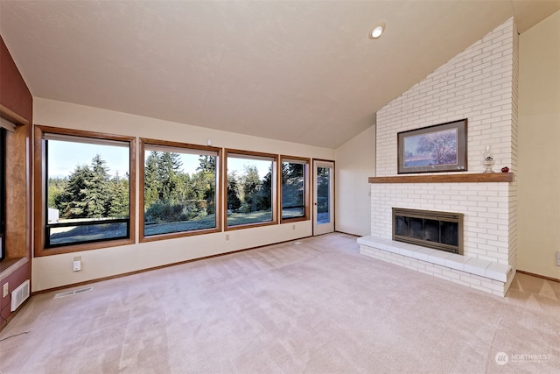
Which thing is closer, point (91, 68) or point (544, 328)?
point (544, 328)

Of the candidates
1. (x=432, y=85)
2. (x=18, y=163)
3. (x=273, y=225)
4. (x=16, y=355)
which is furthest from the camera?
(x=273, y=225)

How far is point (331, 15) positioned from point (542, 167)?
3671 mm

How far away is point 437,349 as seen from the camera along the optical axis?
1.74m

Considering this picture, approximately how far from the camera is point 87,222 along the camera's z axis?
3061mm

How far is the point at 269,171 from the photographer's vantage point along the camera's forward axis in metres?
5.12

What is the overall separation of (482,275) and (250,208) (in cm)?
388

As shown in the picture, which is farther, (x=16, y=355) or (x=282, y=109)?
(x=282, y=109)

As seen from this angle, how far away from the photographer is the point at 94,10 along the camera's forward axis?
1872mm

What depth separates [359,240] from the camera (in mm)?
4102

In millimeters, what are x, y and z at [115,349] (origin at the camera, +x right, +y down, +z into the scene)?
(-1328, 1317, 1749)

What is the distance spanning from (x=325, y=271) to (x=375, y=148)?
2951mm

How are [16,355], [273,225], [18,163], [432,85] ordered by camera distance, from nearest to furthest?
[16,355], [18,163], [432,85], [273,225]

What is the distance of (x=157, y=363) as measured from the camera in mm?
1605

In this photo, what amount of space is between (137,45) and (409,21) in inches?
120

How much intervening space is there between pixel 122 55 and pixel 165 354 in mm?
2916

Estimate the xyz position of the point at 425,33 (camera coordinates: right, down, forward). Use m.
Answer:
(1.86, -1.95, 2.75)

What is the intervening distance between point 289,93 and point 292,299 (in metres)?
2.95

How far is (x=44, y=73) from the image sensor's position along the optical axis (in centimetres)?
238

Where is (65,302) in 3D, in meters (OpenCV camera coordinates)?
(-2.45, 1.32, 2.46)

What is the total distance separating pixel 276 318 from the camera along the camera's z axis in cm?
215

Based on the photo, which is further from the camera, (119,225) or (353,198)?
(353,198)

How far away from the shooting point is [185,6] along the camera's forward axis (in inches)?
78.1
